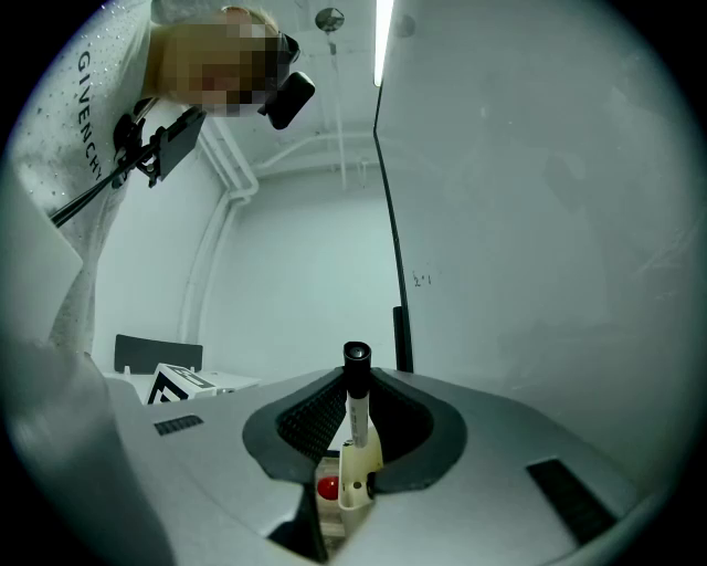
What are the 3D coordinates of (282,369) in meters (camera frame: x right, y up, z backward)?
(-0.694, -0.848, -1.423)

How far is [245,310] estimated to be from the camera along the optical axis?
62.87 inches

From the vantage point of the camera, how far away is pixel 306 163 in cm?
201.0

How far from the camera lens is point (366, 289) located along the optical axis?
164.6 cm

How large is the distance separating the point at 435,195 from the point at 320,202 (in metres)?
2.139

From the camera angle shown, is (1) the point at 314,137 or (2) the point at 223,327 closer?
(2) the point at 223,327

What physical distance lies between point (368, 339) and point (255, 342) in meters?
1.132

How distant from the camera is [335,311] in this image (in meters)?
1.585

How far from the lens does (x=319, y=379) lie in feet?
0.287

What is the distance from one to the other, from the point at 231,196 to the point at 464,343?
2.608 meters

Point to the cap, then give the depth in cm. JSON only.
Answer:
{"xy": [356, 355], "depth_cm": 10.0}

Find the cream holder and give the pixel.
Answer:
(354, 478)

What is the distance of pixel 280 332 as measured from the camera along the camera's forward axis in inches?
60.24

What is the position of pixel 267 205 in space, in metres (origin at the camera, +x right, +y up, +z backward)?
(-1.204, 1.060, -2.055)

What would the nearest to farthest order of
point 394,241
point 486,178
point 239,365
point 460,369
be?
point 486,178 < point 460,369 < point 394,241 < point 239,365

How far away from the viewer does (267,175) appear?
7.177ft

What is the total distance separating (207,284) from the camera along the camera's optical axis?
4.923 feet

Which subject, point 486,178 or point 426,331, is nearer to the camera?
point 486,178

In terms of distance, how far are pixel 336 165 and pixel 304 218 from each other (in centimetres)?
104.7
